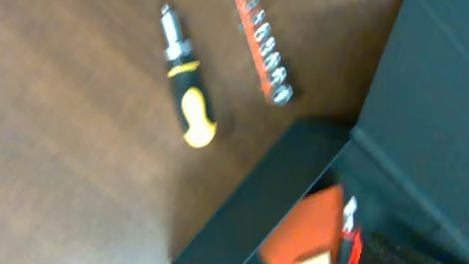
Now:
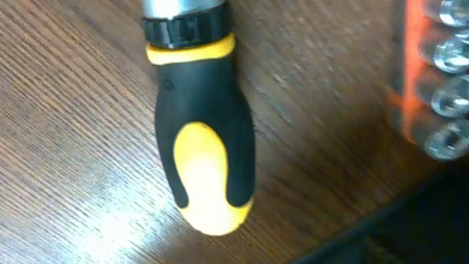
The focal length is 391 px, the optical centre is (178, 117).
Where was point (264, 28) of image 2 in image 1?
[207, 65]
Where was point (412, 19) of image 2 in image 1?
[255, 56]
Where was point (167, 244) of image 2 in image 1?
[180, 172]
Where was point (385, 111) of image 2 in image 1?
[260, 95]
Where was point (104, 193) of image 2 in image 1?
[151, 145]
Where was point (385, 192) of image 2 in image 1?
[272, 135]
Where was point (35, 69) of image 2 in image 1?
[124, 87]
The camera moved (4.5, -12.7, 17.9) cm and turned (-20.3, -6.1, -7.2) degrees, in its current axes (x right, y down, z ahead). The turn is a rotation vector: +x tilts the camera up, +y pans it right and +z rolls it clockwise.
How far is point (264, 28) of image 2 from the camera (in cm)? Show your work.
Match in image 1: (207, 65)
Lens distortion: small
Without the rotation = (207, 65) rotated by (20.3, 6.1, 7.2) degrees = (273, -84)
Shift in y = -84 − 28 = -112 px
Pixels from centre = -84 − 117 = -201 px
Depth = (focal length × move down − pixels from centre × move ahead) / shift = (391 × (-12.7) − (-201) × 17.9) / (-112) = (-4965.7 − (-3597.9)) / (-112) = -1367.8 / (-112) = 12.2 cm
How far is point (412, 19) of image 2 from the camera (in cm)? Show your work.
Match in image 1: (255, 56)
Lens distortion: small
Without the rotation = (255, 56) rotated by (20.3, 6.1, 7.2) degrees = (331, -90)
Shift in y = -90 − 19 = -109 px
Pixels from centre = -90 − 117 = -207 px
Depth = (focal length × move down − pixels from centre × move ahead) / shift = (391 × (-12.7) − (-207) × 17.9) / (-109) = (-4965.7 − (-3705.3)) / (-109) = -1260.4 / (-109) = 11.6 cm
